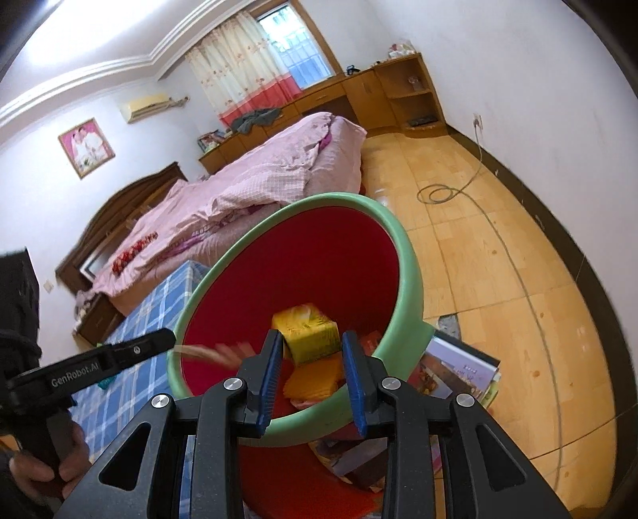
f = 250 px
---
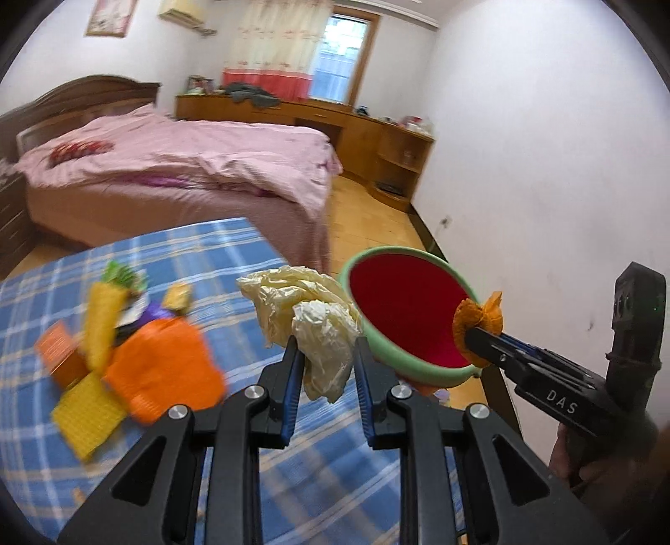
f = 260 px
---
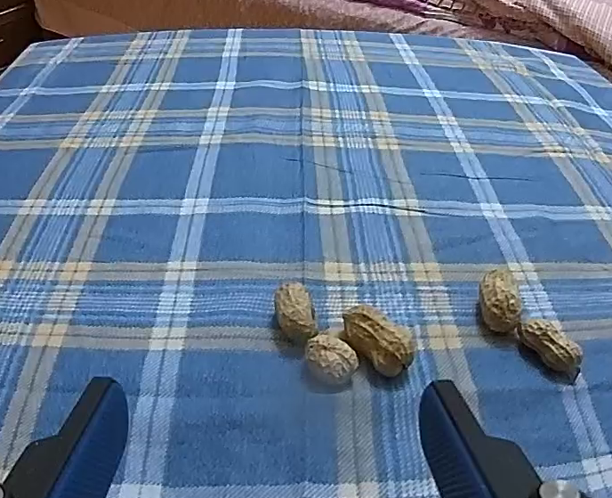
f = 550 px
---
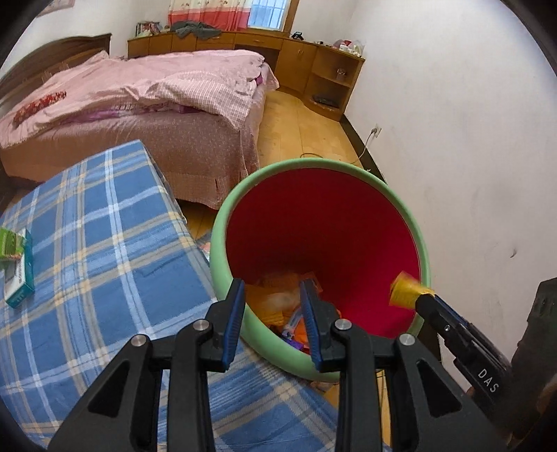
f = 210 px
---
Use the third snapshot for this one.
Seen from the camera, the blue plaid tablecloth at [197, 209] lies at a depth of 25.9 cm.
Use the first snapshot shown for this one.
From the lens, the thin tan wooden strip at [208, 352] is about 23.5 cm away.
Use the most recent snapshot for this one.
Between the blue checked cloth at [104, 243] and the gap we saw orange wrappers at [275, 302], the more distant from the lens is the gap we saw orange wrappers.
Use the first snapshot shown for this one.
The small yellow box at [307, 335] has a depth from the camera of 11.9 cm.
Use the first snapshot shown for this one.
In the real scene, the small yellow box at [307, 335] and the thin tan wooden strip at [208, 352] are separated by 16.7 cm, point to point.
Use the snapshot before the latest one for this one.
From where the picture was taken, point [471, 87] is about 40.2 cm away.
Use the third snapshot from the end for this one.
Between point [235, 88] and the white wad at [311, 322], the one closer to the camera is the white wad at [311, 322].
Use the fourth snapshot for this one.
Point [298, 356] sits 11.9 cm from the camera.
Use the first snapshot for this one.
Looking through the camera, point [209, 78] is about 243.9 cm away.
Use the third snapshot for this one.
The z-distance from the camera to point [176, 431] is 16.6 cm.
